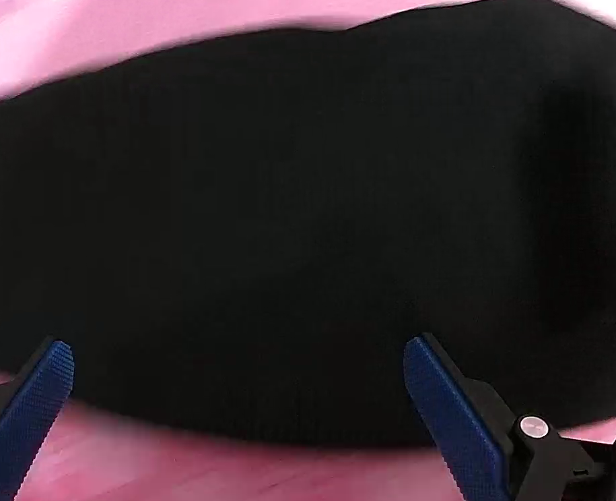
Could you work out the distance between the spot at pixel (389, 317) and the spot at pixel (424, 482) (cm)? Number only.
8
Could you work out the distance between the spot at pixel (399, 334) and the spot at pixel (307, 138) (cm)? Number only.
10
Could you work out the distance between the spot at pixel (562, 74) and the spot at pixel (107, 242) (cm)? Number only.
28
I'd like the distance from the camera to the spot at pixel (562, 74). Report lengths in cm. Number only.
20
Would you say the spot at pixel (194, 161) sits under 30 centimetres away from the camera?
yes
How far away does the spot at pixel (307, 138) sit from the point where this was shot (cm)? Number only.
19
